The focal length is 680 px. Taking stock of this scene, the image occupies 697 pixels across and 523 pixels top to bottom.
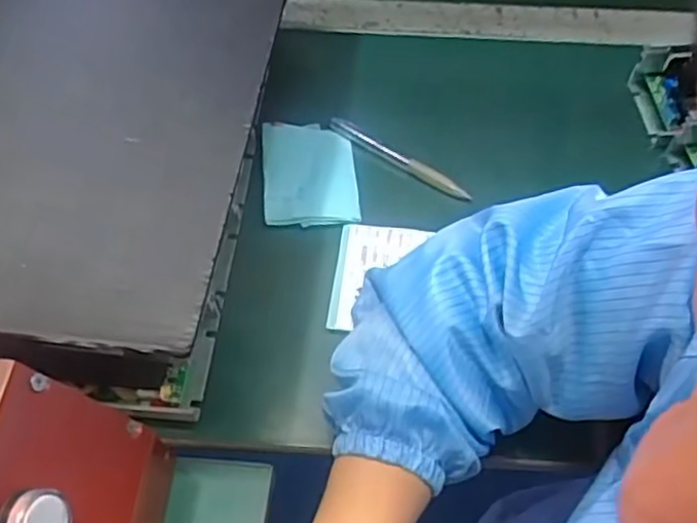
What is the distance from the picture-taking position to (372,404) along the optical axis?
38.4cm

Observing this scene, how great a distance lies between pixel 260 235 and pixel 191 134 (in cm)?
12.6

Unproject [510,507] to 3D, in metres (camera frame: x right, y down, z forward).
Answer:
(0.143, 0.215, 0.607)

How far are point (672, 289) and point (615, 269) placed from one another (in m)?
0.035

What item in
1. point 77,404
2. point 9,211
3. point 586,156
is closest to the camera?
point 77,404

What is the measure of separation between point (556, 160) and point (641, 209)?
0.245 metres

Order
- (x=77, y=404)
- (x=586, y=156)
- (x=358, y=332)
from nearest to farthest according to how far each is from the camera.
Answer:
(x=77, y=404) → (x=358, y=332) → (x=586, y=156)

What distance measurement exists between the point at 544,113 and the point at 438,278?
26.8cm

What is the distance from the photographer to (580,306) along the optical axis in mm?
349

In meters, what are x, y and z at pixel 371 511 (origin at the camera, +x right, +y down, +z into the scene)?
(0.012, 0.136, 0.379)

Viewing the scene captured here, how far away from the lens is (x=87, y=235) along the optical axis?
1.256ft

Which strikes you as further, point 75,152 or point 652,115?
point 652,115

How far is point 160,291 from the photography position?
0.369m

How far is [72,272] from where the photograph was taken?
374 mm

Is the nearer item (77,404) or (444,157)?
(77,404)

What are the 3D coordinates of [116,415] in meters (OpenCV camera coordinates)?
(-0.119, 0.079, 0.357)

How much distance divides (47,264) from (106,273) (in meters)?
0.032

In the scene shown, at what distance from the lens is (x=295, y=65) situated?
639mm

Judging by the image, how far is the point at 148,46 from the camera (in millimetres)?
445

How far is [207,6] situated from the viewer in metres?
0.473

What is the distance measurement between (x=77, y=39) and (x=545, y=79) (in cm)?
39.3

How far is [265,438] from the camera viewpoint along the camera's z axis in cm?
45.5

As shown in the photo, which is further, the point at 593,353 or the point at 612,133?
the point at 612,133
